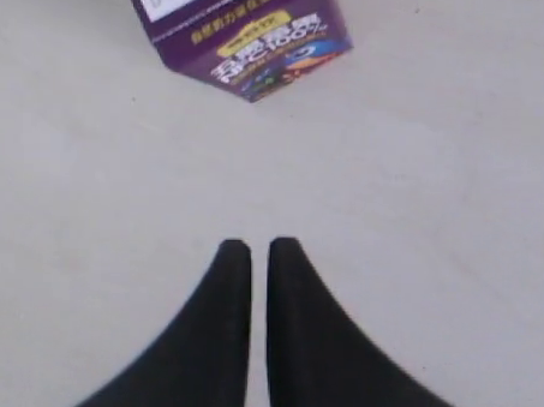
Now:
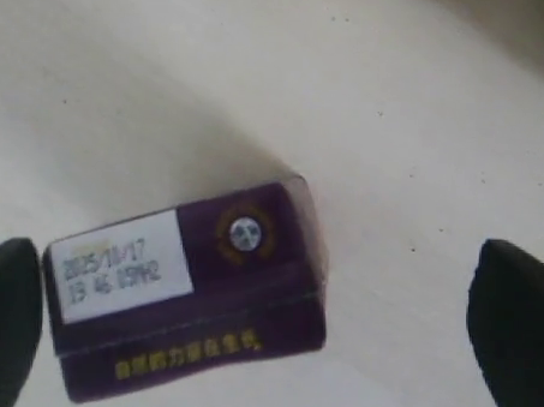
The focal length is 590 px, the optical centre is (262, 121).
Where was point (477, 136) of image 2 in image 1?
out of view
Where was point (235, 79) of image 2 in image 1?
out of view
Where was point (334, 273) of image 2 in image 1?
[356, 49]
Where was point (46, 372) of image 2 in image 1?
[152, 185]
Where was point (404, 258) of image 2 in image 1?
[409, 23]
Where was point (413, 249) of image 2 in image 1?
[415, 13]
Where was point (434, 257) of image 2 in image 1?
[432, 15]
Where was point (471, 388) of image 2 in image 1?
[483, 105]
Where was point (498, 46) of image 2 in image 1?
out of view
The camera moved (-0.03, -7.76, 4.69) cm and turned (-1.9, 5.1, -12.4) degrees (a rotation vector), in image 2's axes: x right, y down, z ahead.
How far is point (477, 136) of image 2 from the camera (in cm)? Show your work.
In image 1: out of view, so can't triangulate
Estimated depth ~ 18.7 cm
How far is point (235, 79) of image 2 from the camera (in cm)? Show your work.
In image 1: out of view, so can't triangulate
Estimated depth ~ 20.0 cm
